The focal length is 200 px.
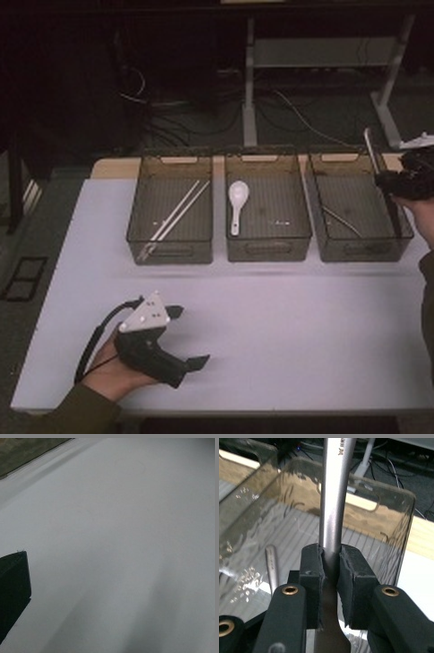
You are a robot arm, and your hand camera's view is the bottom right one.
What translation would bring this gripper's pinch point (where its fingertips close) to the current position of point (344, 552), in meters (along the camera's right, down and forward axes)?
(0.009, -0.003, -0.023)

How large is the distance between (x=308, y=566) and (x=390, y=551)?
0.560 feet

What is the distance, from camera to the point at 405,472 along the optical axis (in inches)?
62.01

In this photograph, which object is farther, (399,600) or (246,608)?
(246,608)

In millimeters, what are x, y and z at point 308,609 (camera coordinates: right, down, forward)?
(-7, 24, 74)

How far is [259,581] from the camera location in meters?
0.220

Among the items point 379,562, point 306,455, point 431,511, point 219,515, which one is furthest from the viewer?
point 306,455

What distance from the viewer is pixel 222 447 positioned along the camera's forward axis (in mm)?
282

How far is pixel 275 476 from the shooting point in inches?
8.72

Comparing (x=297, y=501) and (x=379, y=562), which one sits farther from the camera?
(x=297, y=501)

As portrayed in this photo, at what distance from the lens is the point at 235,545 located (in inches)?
7.50

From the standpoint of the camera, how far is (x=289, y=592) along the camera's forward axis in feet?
0.219

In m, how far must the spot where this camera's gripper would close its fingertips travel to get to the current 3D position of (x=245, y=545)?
0.131

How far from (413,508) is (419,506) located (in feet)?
4.243

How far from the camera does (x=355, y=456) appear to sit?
1.649 metres

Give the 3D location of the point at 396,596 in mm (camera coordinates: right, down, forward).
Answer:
(23, 17, 68)

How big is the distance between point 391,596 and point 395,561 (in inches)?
4.88

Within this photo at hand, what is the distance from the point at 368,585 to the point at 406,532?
0.137 metres

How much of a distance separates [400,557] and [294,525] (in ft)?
0.503

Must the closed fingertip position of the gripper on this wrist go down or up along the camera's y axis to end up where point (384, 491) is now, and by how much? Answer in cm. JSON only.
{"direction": "up", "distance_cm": 6.9}

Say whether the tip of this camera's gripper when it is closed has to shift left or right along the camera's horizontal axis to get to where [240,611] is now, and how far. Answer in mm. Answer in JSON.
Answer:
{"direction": "left", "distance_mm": 89}

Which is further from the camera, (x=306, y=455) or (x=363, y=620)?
(x=306, y=455)

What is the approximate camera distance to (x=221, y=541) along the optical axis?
0.552 ft

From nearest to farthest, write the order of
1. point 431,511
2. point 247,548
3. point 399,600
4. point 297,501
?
point 399,600
point 247,548
point 297,501
point 431,511

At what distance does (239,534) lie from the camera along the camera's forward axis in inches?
7.54

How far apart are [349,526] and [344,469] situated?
201mm

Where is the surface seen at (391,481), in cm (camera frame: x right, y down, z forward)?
(48.0, -47.8, 149.6)
